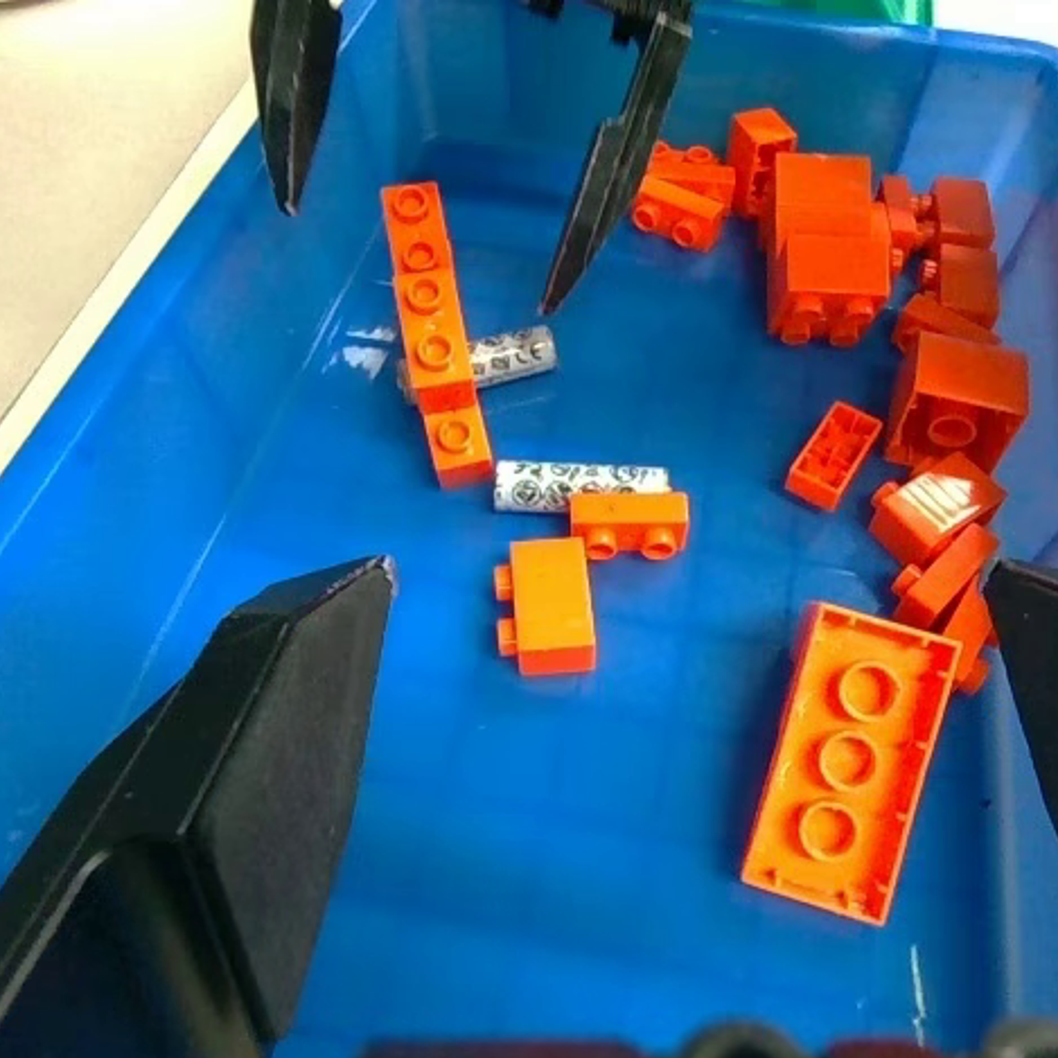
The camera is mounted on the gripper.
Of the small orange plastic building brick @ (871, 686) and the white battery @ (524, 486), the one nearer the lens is the small orange plastic building brick.
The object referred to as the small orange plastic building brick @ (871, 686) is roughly 5.8 cm long.
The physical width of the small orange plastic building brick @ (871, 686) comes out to 3.0 cm.
